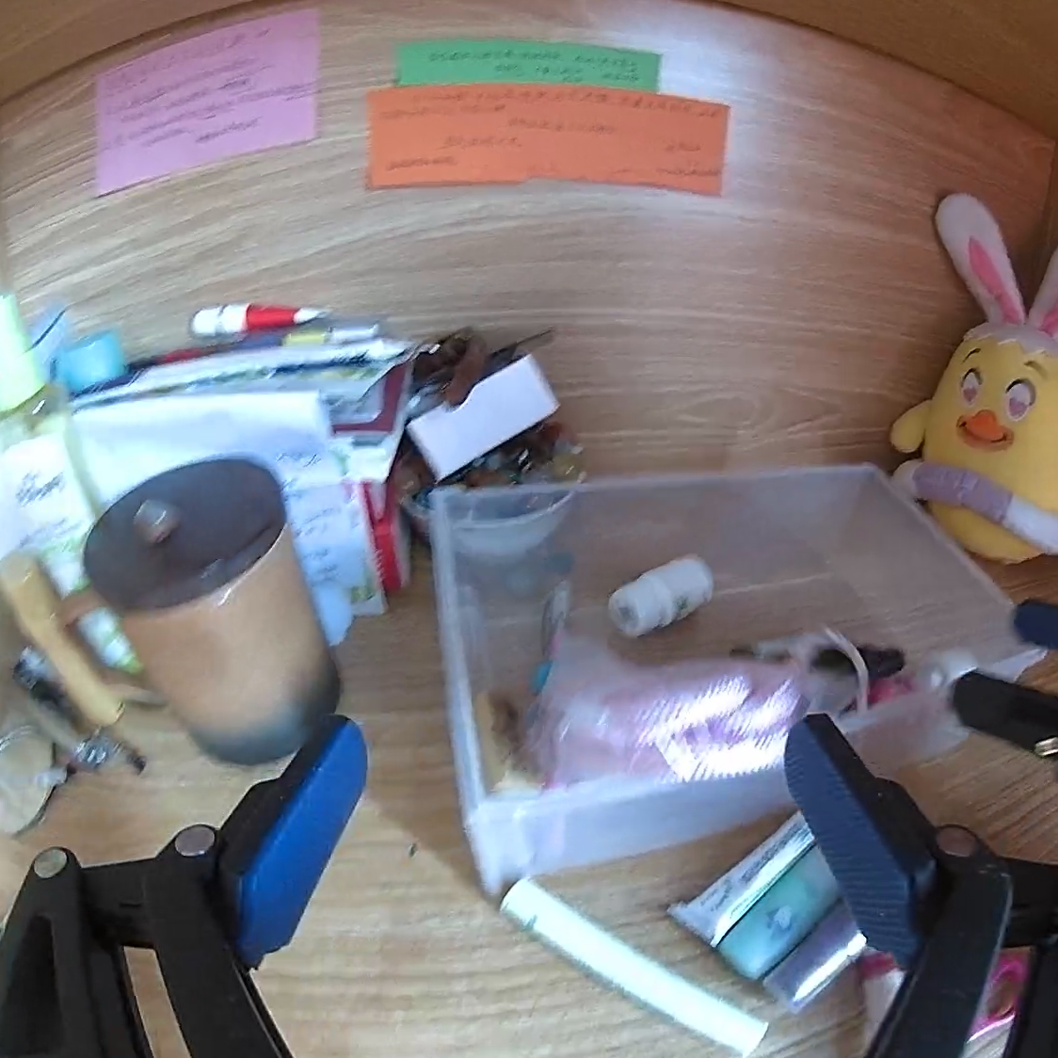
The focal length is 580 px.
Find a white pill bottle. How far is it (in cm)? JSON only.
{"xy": [661, 599], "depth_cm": 28.7}
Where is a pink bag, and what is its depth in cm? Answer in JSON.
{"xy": [652, 724], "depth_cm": 14.3}
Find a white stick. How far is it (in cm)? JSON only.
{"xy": [633, 964], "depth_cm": 16.6}
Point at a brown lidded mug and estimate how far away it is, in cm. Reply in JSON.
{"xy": [219, 616], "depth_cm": 17.1}
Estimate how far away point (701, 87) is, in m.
0.247
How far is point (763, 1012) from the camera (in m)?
0.157
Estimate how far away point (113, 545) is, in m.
0.164
